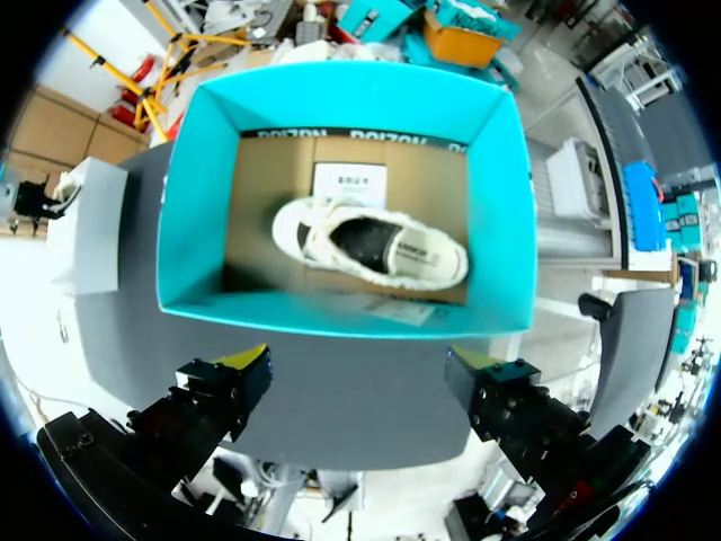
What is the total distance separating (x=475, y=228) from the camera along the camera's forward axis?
321 millimetres

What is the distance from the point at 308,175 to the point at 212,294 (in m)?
0.228

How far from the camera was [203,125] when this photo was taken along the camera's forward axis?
0.224 meters

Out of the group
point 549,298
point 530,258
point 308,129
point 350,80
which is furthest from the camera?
point 549,298

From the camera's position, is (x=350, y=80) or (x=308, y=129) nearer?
(x=350, y=80)

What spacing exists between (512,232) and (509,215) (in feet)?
0.067

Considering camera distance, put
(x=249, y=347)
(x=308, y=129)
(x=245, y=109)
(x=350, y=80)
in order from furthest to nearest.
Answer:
(x=249, y=347)
(x=308, y=129)
(x=245, y=109)
(x=350, y=80)

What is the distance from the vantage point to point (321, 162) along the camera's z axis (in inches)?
13.37

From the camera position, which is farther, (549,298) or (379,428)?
(549,298)

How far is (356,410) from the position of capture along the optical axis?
0.351 meters

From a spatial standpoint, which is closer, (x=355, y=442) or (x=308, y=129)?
(x=308, y=129)

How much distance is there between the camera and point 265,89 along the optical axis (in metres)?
0.225

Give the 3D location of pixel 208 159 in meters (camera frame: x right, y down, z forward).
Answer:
(-0.211, -0.149, 0.258)

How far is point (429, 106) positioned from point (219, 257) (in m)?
0.370

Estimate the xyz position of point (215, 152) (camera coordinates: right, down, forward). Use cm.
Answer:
(-21.1, -16.6, 27.1)

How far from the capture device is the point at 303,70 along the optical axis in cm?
20.0

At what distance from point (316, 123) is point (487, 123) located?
247 millimetres

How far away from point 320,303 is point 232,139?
30.0 centimetres

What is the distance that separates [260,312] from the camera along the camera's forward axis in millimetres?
225

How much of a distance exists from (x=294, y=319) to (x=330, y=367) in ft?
0.573

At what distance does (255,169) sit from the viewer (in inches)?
13.27

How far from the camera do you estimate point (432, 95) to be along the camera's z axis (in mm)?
230

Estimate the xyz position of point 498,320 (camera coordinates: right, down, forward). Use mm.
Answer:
(154, 60, 232)
